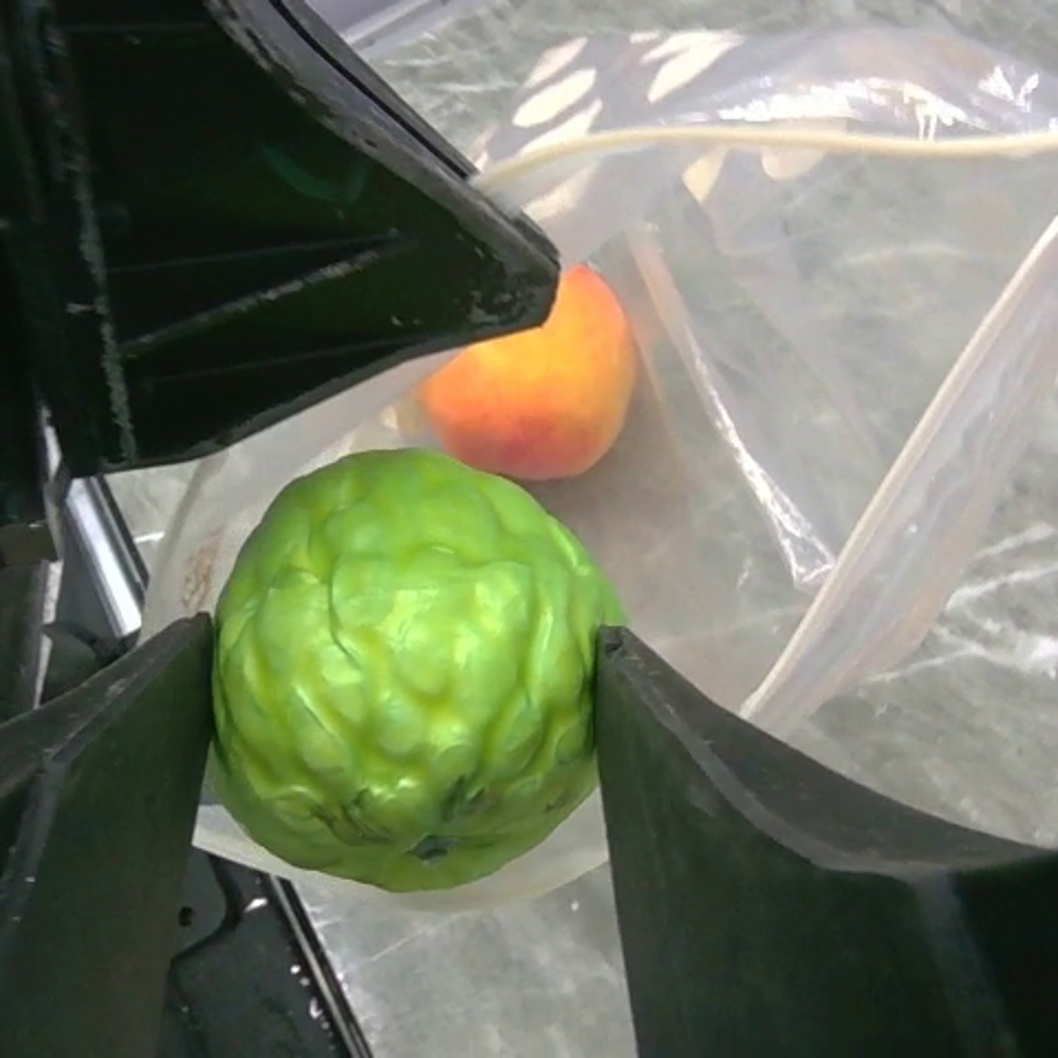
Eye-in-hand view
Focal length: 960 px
> What gripper opening do I need for the bumpy green lime at (404, 706) in mm? Leave out the unit.
54
> Hey, which is nearer the camera, the peach at (538, 386) or the bumpy green lime at (404, 706)?
bumpy green lime
